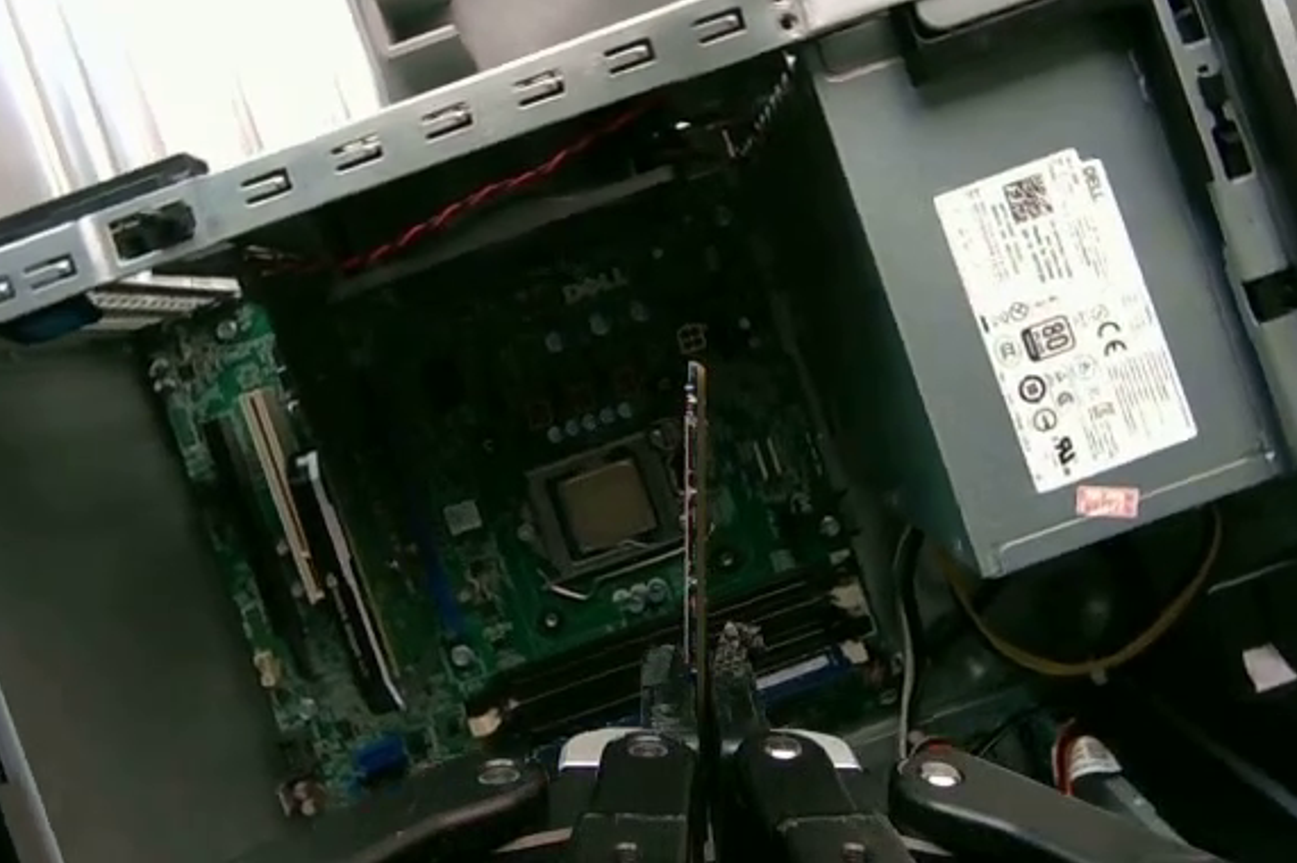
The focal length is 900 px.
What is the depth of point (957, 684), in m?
0.371
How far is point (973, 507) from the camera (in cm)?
22.1
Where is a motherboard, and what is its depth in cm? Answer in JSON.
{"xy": [448, 600], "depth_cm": 36.0}
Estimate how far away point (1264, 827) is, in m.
0.259
